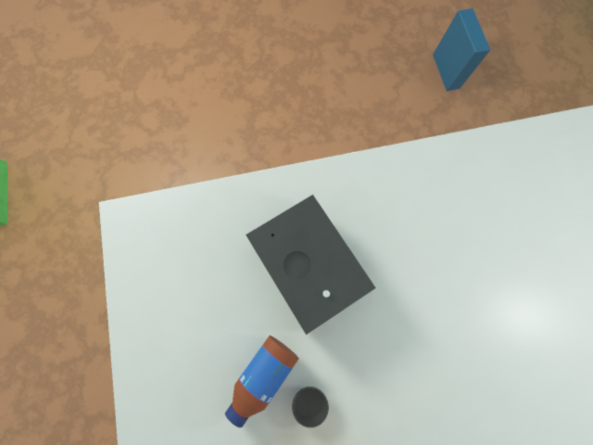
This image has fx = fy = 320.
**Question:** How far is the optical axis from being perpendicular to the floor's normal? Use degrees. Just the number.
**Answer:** 76

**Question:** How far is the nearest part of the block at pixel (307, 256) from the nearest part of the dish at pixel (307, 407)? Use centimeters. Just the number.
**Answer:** 7.3

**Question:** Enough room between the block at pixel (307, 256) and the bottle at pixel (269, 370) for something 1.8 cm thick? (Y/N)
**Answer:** Y

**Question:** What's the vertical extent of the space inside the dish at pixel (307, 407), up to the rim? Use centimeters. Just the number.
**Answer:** 1.7

